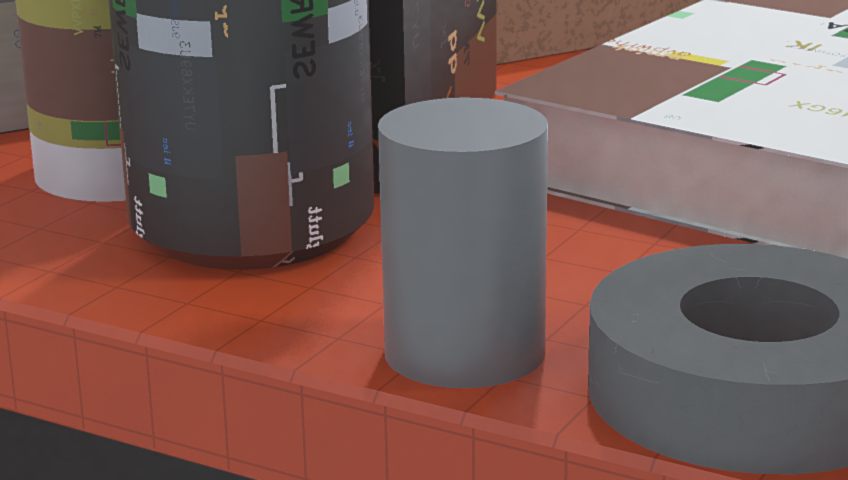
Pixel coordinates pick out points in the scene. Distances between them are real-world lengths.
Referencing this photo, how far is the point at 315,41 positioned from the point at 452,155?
7.3 cm

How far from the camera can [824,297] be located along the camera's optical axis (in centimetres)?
36.7

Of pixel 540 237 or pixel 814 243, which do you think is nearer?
pixel 540 237

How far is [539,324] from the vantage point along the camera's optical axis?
0.38 metres

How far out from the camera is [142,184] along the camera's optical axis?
0.43 metres

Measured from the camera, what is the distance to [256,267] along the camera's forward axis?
0.43m

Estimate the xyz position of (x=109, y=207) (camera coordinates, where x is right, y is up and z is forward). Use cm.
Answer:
(-8.4, 0.9, 47.3)

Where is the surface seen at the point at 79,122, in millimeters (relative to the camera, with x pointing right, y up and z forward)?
(-91, 31, 470)

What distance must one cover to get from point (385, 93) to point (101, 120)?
0.07m

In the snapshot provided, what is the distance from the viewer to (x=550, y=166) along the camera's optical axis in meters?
0.48

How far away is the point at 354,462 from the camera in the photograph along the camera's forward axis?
1.244 feet

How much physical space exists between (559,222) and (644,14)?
173 millimetres

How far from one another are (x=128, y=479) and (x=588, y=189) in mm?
874

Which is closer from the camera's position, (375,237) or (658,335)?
(658,335)

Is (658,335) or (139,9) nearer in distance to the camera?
(658,335)

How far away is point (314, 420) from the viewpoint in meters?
0.38

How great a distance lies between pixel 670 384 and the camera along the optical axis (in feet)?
1.11
